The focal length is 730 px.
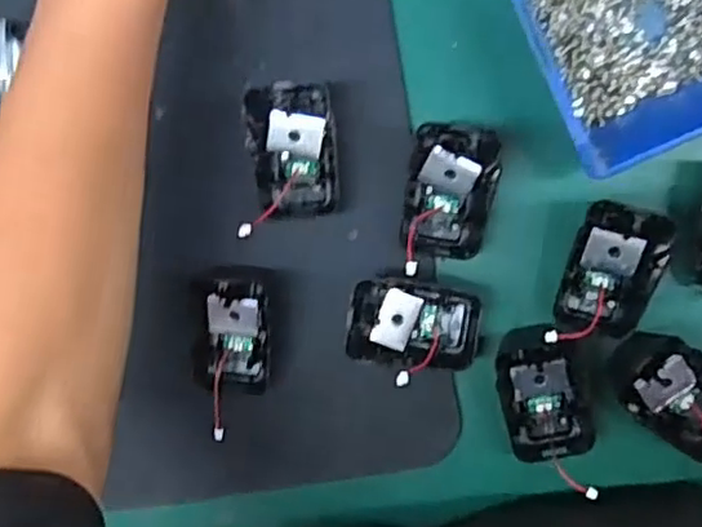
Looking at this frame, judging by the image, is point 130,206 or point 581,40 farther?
point 581,40

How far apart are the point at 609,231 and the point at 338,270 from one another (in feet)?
0.467

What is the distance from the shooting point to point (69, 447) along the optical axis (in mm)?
288

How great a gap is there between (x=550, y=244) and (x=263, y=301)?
0.157 meters

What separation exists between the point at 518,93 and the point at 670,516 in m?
0.227

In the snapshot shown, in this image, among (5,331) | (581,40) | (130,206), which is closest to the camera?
(5,331)

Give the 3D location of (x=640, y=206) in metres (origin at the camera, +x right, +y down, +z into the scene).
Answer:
(0.153, -0.030, 0.380)

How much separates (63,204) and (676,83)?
0.295m

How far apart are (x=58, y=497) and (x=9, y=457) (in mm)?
27

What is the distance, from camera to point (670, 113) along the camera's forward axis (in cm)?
35.9

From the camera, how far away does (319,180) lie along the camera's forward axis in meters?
0.383

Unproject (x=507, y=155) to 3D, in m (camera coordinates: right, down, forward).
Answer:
(0.085, -0.059, 0.394)

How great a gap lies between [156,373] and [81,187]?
0.126m

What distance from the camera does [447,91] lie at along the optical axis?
15.39 inches

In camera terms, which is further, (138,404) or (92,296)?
(138,404)

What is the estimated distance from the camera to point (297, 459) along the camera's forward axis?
404 millimetres

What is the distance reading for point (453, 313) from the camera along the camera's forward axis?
0.387m

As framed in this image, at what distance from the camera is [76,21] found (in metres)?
0.287

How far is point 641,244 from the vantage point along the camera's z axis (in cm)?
36.0

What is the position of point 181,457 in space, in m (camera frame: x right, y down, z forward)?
(-0.090, 0.103, 0.388)

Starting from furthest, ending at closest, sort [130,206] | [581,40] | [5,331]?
[581,40] → [130,206] → [5,331]

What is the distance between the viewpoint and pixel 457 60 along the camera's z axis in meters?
0.389
